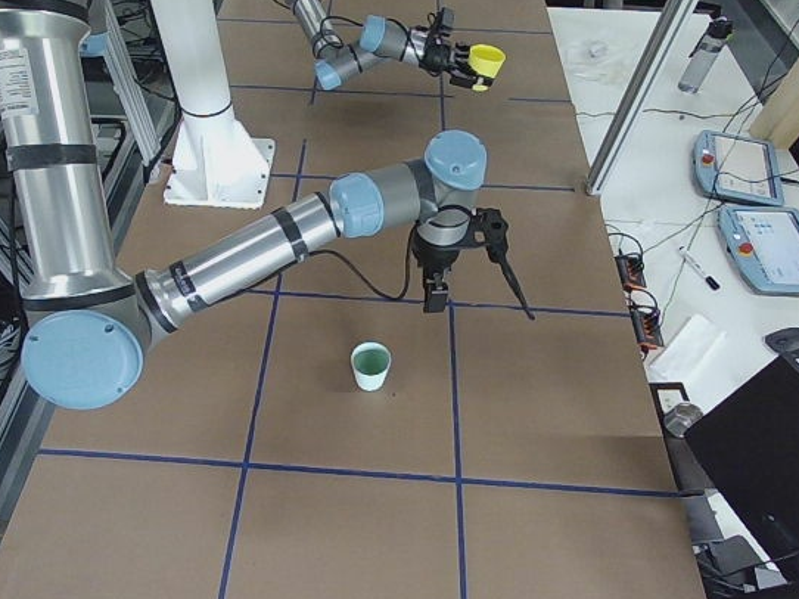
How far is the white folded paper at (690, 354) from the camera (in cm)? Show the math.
Opposite edges: (665, 345), (714, 363)
Real size ≈ 11.7 cm
Apparent size = √((714 - 665)² + (363 - 345)²) = 52 px
Focal length ≈ 540 px
Distance = focal length · real size / apparent size = 540 · 11.7 / 52 = 121.5 cm
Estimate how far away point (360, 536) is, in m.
0.953
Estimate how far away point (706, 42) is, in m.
1.797
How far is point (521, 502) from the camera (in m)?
0.984
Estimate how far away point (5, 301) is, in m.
2.034
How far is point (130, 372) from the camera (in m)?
0.600
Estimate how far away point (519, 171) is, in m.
1.502
